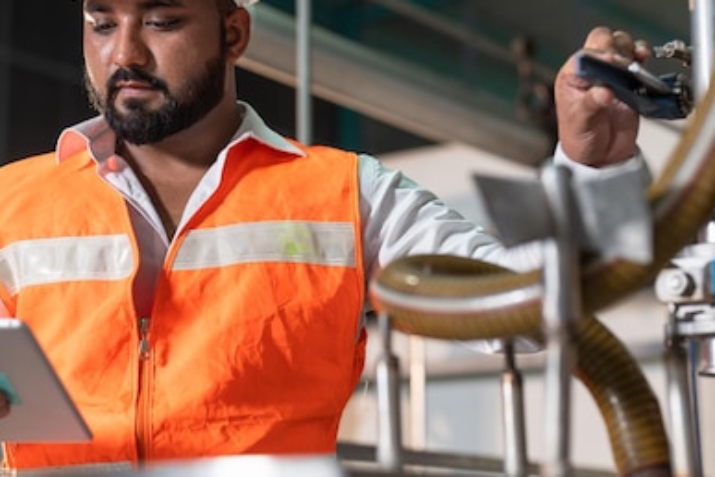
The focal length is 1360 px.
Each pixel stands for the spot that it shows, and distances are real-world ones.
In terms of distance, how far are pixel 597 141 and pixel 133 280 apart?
0.54m

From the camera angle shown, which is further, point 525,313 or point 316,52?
point 316,52

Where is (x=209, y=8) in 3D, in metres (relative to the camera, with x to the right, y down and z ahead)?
(-0.18, -0.27, 1.61)

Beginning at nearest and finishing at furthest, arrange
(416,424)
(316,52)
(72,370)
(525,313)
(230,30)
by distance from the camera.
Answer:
1. (525,313)
2. (72,370)
3. (230,30)
4. (316,52)
5. (416,424)

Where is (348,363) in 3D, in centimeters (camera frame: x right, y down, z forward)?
(-1, 14, 152)

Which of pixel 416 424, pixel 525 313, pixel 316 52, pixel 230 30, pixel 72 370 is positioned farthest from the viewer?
pixel 416 424

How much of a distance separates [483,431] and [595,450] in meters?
0.47

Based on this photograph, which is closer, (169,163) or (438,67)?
(169,163)

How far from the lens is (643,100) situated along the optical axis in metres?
1.09

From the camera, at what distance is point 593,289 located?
77 centimetres

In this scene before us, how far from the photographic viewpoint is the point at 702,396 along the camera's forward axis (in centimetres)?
410

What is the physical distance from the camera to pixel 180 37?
158 cm

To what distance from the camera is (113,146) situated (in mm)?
1623

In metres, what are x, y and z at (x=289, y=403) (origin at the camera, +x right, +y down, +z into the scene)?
(-0.07, 0.18, 1.45)

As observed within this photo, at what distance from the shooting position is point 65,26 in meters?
7.88

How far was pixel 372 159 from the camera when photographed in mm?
1617

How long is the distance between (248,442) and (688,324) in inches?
21.4

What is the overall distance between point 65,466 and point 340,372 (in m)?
0.31

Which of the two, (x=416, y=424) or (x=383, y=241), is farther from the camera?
(x=416, y=424)

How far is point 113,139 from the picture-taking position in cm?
163

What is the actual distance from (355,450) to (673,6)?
6.49 meters

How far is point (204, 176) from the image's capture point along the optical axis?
5.18 ft

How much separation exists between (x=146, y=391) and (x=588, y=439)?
308 cm
